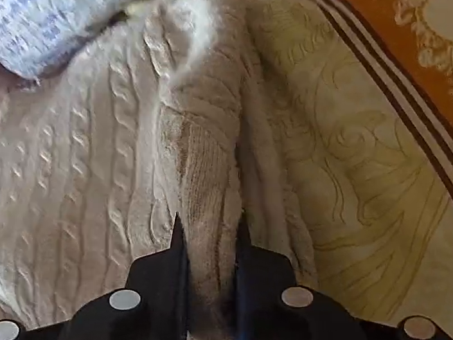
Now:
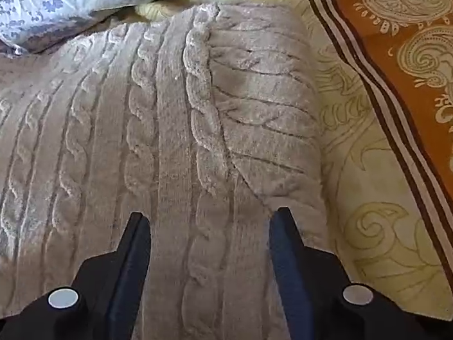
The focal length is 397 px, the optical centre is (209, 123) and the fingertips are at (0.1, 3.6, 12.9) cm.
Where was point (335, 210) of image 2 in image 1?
[317, 130]
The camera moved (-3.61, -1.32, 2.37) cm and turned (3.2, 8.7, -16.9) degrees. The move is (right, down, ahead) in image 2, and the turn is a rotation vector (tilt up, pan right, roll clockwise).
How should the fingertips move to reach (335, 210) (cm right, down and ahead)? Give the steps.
Same point in image 1: (317, 130)
Lens distortion: small
Corrected for the turn = (317, 130) rotated by (-3.2, -8.7, 16.9) degrees = (246, 173)
Shift in x = 246 - 335 = -89 px
Pixels from centre = 246 - 209 = 37 px
Depth = (focal length · move right - pixels from centre · move ahead) / shift = (397 · (-3.61) - 37 · 2.37) / (-89) = (-1433.17 - 87.69) / (-89) = -1520.86 / (-89) = 17.1 cm
Right of the camera ≈ 5.7 cm
Down from the camera ≈ 4.0 cm
Offset = (right, down, depth) - fingertips = (5.7, 4.0, 17.1) - (0.1, 3.6, 12.9) = (5.6, 0.4, 4.2) cm
Is that point where the fingertips would close? no
